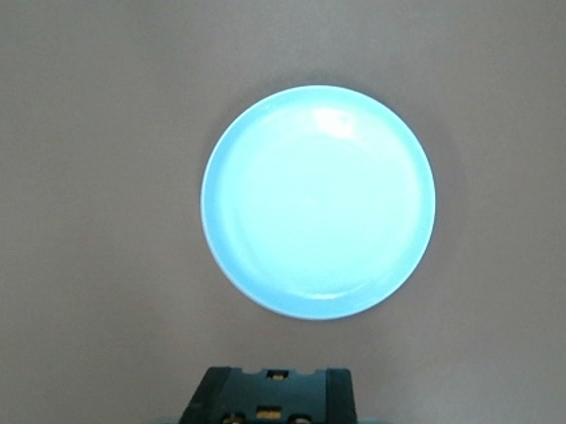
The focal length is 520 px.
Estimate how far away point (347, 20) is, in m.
0.417
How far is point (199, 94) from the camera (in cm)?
42.5
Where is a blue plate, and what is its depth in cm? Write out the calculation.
Position in the image: (318, 195)
Edge pixels: (318, 86), (318, 319)
Apparent size = 319 − 86 = 233 px
Real size ≈ 18.7 cm
Distance from the camera = focal length × real size / apparent size = 520 × 18.7 / 233 = 41.7 cm
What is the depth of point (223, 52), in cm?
42.2
